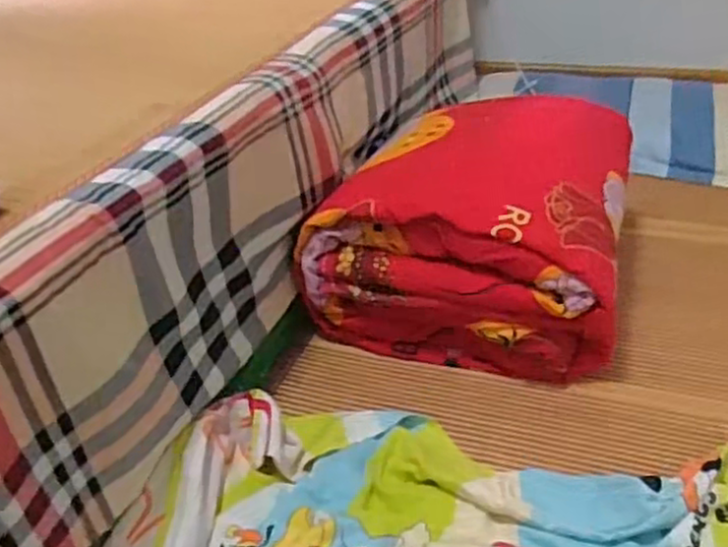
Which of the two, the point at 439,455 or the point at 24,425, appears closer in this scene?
the point at 24,425

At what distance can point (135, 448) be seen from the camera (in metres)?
0.711

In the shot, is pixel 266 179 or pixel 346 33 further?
pixel 346 33

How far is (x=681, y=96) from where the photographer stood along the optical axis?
145.9 cm

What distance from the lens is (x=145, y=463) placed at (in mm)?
731

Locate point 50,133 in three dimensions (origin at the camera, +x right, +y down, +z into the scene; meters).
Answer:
(-0.463, -0.207, 1.067)

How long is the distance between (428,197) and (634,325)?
0.339 m

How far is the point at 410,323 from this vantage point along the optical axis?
0.964 m

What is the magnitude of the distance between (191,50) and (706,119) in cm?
98.3

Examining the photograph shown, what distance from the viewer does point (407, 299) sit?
945 mm

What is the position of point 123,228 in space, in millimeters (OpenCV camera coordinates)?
(-216, -40, 648)

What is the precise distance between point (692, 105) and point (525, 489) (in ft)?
3.266

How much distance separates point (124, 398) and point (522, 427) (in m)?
0.514

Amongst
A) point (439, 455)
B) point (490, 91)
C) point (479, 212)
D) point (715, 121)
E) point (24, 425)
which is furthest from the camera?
point (490, 91)

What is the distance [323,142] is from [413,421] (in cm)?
39.4

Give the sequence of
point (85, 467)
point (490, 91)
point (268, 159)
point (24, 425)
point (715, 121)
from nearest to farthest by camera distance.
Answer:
point (24, 425), point (85, 467), point (268, 159), point (715, 121), point (490, 91)

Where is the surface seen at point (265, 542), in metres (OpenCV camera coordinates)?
(-0.097, 0.263, 0.706)

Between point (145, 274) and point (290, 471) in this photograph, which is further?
point (290, 471)

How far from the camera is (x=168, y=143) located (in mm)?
746

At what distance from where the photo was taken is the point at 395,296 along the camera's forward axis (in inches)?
37.18

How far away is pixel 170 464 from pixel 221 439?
2.43 inches

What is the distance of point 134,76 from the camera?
1233mm

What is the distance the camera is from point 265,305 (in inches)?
37.16
